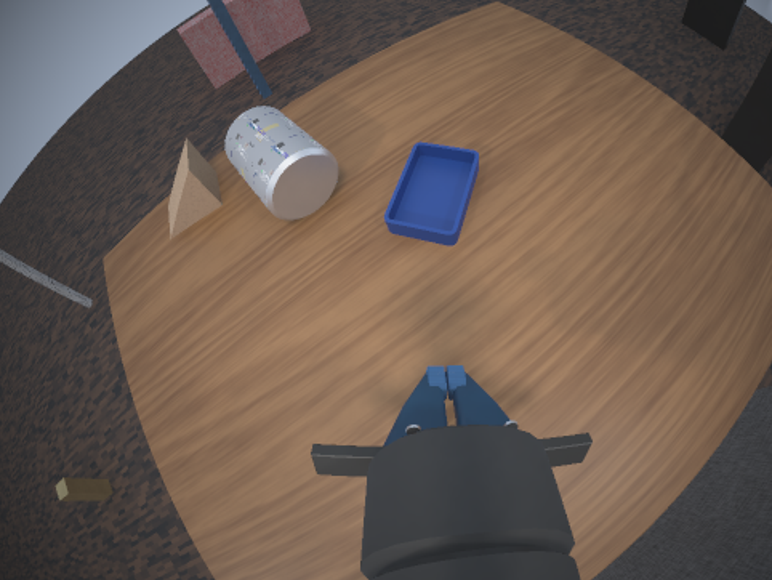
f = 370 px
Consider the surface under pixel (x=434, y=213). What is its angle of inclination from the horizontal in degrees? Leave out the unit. 0
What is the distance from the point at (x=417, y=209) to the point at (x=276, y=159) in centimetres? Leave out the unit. 12.8
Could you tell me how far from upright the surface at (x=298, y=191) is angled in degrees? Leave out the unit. 0
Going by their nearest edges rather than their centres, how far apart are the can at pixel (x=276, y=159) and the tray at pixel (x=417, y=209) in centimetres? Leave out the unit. 5.6
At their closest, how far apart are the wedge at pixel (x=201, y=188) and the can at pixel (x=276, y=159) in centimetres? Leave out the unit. 3.5
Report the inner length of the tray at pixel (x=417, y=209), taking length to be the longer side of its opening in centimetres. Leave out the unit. 8.5
